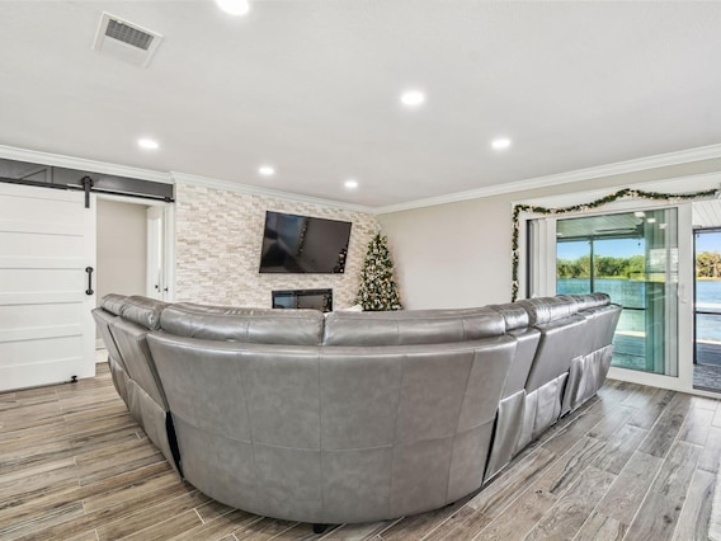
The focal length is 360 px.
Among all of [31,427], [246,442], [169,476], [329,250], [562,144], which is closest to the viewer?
[246,442]

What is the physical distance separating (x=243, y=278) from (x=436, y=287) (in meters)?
3.10

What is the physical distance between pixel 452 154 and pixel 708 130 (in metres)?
2.19

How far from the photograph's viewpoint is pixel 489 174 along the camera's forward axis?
14.9 ft

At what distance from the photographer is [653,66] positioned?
6.97 feet

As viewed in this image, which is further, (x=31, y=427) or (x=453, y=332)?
(x=31, y=427)

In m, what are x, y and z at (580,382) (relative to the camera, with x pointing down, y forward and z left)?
(0.95, 3.00, -1.88)

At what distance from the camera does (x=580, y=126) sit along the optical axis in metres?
3.02

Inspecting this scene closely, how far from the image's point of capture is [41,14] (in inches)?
71.3

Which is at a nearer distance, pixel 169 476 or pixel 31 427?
pixel 169 476

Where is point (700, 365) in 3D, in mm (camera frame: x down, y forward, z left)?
(1248, 4619, -4490)

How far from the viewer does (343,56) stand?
2.08 meters

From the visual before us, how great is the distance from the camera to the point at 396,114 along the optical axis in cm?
285

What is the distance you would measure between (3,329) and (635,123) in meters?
6.30

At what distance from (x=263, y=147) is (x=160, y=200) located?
189cm

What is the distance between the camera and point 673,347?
3.81 meters

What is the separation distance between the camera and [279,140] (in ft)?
11.3

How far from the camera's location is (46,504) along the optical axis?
1.91 m

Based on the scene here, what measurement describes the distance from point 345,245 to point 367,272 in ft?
2.12

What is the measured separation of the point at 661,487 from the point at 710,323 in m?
5.41

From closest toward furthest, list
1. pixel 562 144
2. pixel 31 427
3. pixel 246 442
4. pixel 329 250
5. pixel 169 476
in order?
pixel 246 442 → pixel 169 476 → pixel 31 427 → pixel 562 144 → pixel 329 250

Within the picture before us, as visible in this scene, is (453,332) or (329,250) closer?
(453,332)

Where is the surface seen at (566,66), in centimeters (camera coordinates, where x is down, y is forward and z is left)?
(-124, 215, -126)
